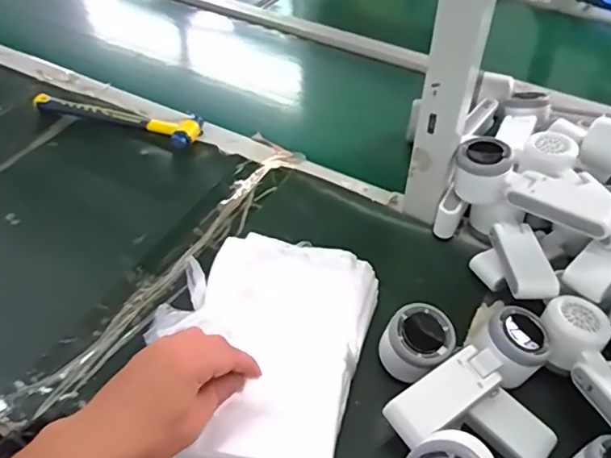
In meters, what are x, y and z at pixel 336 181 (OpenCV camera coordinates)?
(0.039, -0.060, 0.698)

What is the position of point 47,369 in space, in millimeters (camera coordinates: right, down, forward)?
(-241, 132, 525)

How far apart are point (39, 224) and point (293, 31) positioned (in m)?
0.575

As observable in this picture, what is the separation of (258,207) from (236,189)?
49 mm

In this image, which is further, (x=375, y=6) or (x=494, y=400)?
(x=375, y=6)

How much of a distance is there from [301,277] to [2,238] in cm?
36.4

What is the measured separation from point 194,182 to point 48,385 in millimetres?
296

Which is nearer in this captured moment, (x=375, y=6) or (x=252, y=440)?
(x=252, y=440)

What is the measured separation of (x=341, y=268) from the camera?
1.772ft

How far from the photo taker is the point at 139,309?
0.563 m

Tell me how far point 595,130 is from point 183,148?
0.505 m

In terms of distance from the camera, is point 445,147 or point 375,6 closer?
point 445,147

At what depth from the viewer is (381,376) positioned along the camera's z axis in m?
0.505

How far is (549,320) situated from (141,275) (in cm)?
41.2

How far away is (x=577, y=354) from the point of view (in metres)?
0.478

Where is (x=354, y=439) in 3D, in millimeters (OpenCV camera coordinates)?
(43, 182, 477)

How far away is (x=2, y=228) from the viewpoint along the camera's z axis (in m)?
0.653

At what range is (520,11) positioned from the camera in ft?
3.484

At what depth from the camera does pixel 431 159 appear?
0.580m

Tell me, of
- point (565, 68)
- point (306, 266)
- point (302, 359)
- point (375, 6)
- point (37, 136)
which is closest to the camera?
point (302, 359)

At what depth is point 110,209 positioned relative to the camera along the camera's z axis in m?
0.668

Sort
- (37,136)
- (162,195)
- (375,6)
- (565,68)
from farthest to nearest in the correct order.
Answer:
(565,68) → (375,6) → (37,136) → (162,195)

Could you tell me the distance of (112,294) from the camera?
0.578 m
